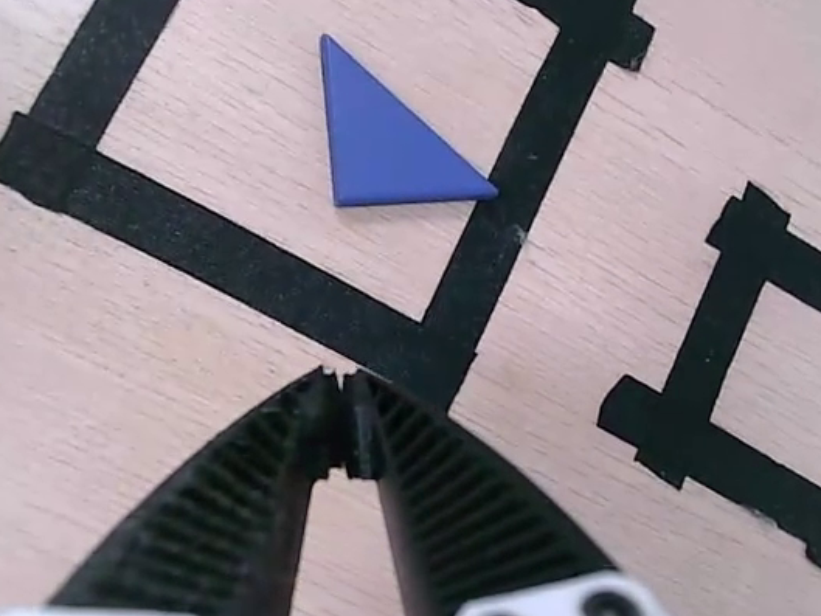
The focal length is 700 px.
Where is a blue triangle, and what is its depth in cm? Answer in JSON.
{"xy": [390, 159], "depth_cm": 19.7}
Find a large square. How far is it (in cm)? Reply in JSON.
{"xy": [458, 50], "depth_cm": 21.2}
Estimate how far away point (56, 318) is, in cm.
18.3
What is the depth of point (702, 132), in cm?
22.8
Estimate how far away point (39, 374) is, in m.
0.181
